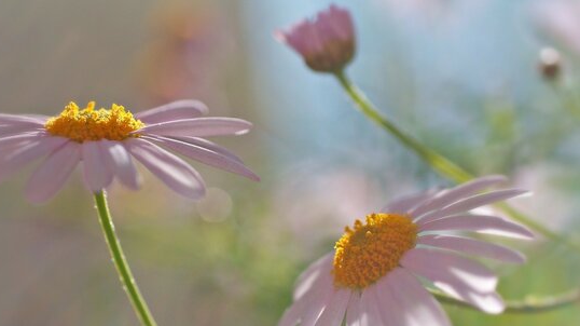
width of the unopened flower bud seen at column 322, row 40 in scene ... 0.4 inches
the pollen-covered disc floret seen at column 93, row 123 tip-to-tip length ... 0.5 inches
which farther the daisy flower seen at column 397, row 288 or the unopened flower bud seen at column 322, row 40 ... the unopened flower bud
